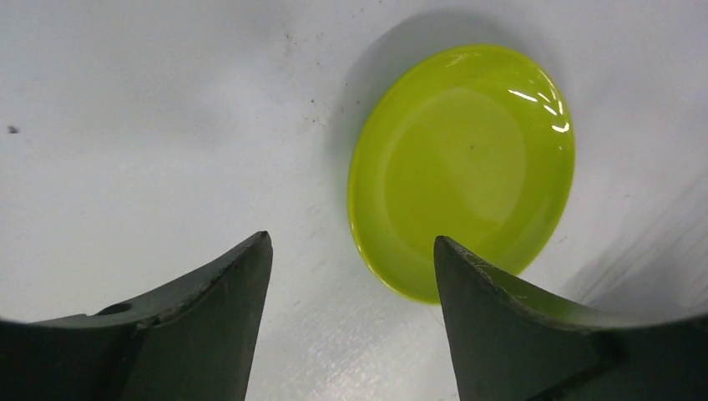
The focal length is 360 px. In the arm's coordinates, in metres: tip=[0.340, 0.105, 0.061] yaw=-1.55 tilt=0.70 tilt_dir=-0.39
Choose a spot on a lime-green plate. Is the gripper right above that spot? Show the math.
Lime-green plate: pixel (461, 170)
Going straight down, the gripper lands at: (320, 210)
Gap right in the picture: about 0.086 m
Gap up in the picture: about 0.018 m
Picture right, in the arm's axes = (cos(yaw), sin(yaw)) = (cos(-1.55), sin(-1.55)) = (0.021, -1.000)
Picture up, in the arm's axes = (-sin(yaw), cos(yaw)) = (1.000, 0.021)
Move = gap right * picture right + gap up * picture up = 0.086 * (0.021, -1.000) + 0.018 * (1.000, 0.021) = (0.020, -0.086) m
Goal = tip + move = (0.340, 0.105) + (0.020, -0.086) = (0.360, 0.019) m
Distance to move = sqrt(0.020^2 + (-0.086)^2) = 0.088 m
Lined up (within 0.02 m)? 0.088 >= 0.02, so no
